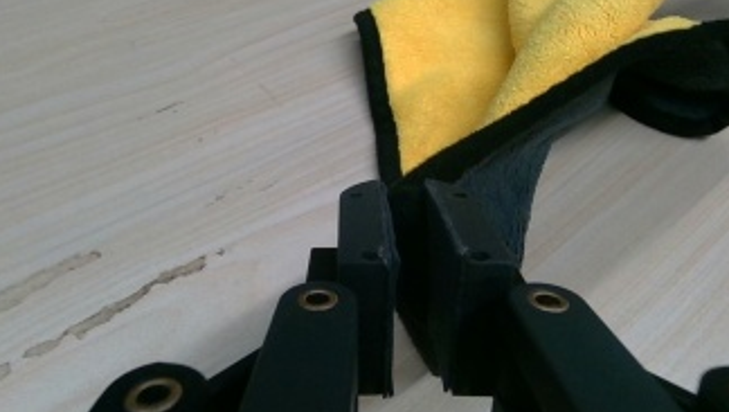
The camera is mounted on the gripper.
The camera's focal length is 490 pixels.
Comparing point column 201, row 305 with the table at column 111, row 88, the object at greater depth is the table at column 111, row 88.
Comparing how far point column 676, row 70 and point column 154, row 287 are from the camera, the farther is point column 676, row 70.
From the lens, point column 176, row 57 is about 24.6cm away.
